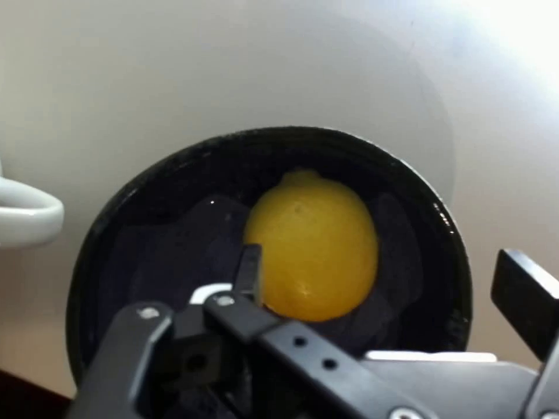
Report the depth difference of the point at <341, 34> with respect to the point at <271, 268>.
about 5cm
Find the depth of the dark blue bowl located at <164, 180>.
about 20cm
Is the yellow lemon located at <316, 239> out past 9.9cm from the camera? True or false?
true
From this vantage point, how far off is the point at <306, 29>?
about 26cm
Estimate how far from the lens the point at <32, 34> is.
about 24cm
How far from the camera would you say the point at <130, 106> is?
about 25cm
